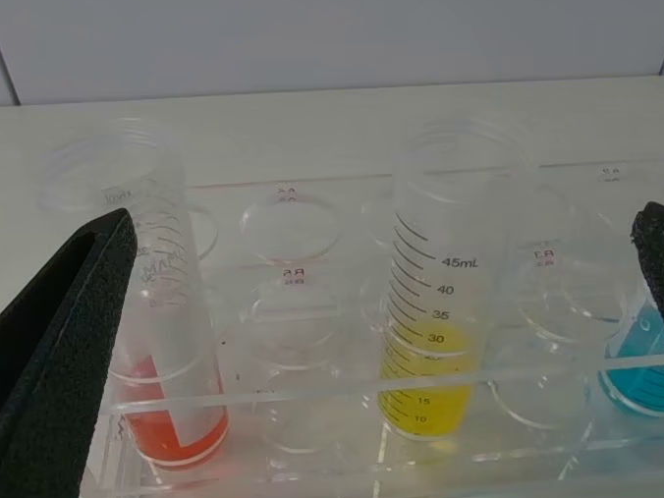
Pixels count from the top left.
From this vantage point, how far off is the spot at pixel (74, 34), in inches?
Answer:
roughly 13.8 inches
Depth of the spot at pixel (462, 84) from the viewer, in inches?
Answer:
roughly 15.7 inches
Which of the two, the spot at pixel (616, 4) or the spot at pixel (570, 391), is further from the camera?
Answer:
the spot at pixel (616, 4)
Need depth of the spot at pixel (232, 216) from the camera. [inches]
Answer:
roughly 12.2 inches
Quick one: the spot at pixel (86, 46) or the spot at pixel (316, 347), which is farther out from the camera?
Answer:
the spot at pixel (86, 46)
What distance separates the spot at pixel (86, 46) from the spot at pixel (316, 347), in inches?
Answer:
roughly 9.0 inches
